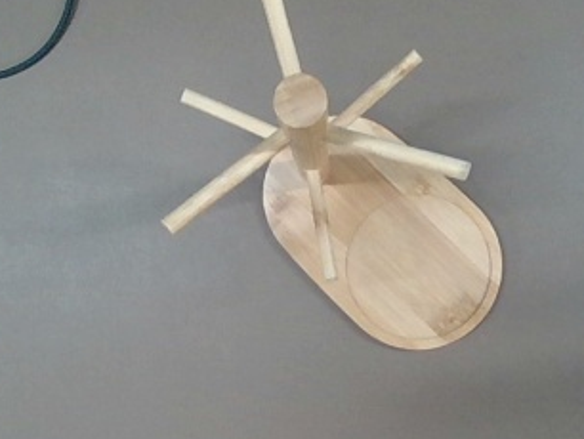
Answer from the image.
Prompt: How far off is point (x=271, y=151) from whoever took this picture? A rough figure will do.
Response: 39 centimeters

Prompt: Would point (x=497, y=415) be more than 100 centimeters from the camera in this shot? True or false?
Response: false

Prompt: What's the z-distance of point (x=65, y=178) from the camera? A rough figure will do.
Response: 63 centimeters

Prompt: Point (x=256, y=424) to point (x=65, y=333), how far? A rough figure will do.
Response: 18 centimeters

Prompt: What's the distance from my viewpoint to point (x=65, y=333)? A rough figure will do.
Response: 63 centimeters

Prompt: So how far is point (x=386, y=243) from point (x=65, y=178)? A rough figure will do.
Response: 27 centimeters

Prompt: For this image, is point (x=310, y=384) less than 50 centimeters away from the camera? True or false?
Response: false

